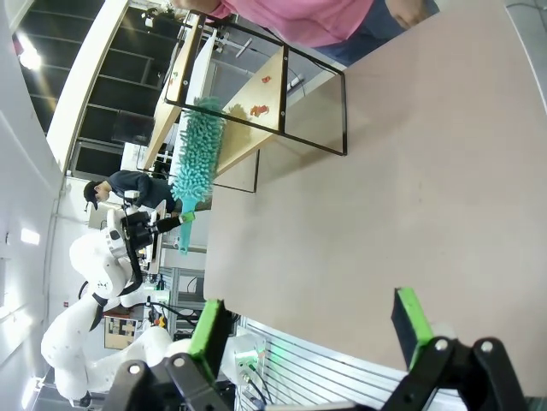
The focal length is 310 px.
Could you work out the distance between the spot at column 109, row 97 and the spot at column 75, row 161 in feet? Roughly is fine. Leave out the unit. 3
Tell me the distance between the camera and the spot at column 109, row 97. Give it in feet. Roughly is fine. Leave out the unit. 13
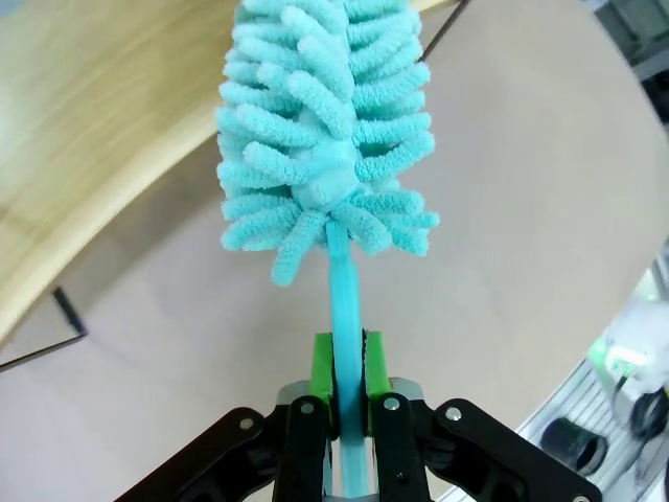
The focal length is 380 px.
Tell me the distance between the camera and the spot at column 98, row 251. Give it in feet. Roughly is fine. Leave out the unit. 1
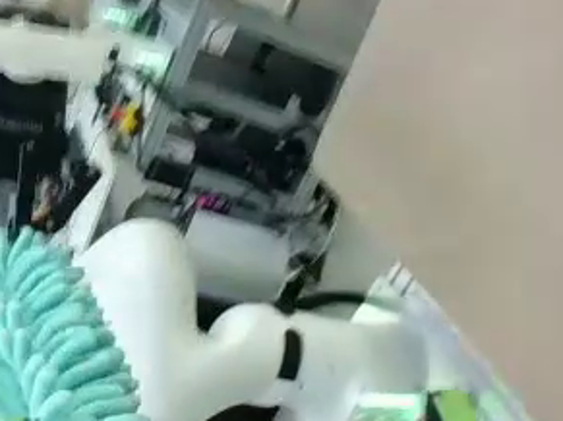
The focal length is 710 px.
Tell me the distance between the camera and the spot at column 496, row 317. Give it in feet. Roughly is fine. Leave out the unit. 2
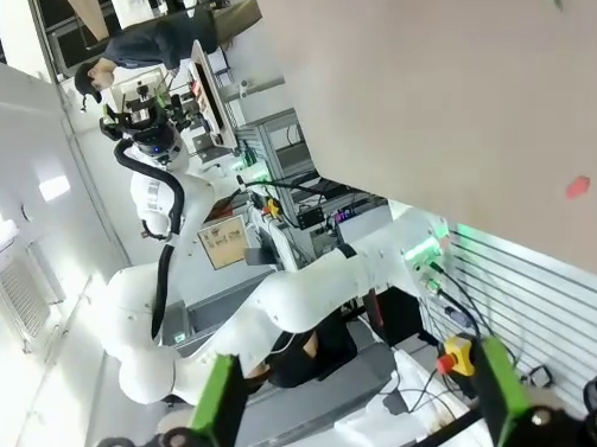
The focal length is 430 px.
Tell me the distance between the camera and the spot at column 125, row 242. Give it in feet. Roughly is fine. Leave out the unit. 16
